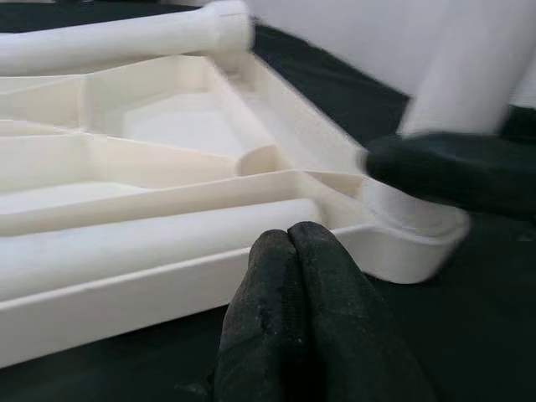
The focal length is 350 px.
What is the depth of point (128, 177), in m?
0.225
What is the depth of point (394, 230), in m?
0.169
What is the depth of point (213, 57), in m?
0.351
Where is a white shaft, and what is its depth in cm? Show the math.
Position in the image: (484, 54)
Opposite edges: (437, 52), (515, 88)
Size in pixels = √((515 - 437)² + (88 - 52)²) = 86 px
True size ≈ 3.1 cm
Distance from the camera = focal length · true size / size in pixels = 350 · 3.1 / 86 = 12.6 cm
